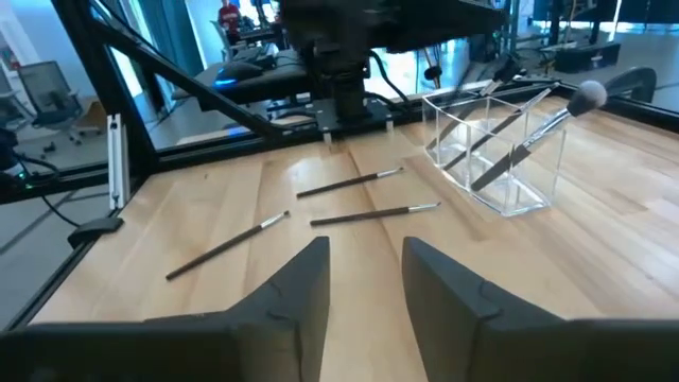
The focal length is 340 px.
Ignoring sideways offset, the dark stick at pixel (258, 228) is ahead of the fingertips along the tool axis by 23.7 centimetres.
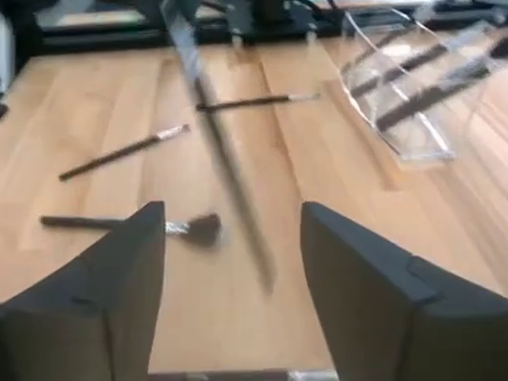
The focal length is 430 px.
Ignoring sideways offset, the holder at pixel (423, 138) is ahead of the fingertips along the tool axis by 28.7 centimetres.
